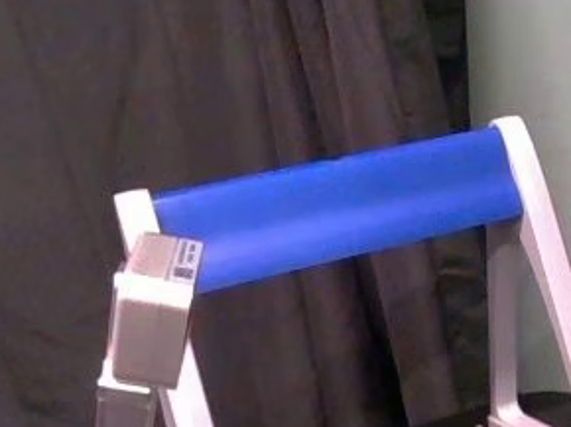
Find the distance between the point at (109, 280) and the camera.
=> 116.1 cm.
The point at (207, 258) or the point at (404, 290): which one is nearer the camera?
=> The point at (207, 258).
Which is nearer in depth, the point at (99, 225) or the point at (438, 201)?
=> The point at (438, 201).
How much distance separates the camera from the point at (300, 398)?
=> 105.5 cm.
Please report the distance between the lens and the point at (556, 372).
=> 106.8 cm.
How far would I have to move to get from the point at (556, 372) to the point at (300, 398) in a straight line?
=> 37.0 cm.
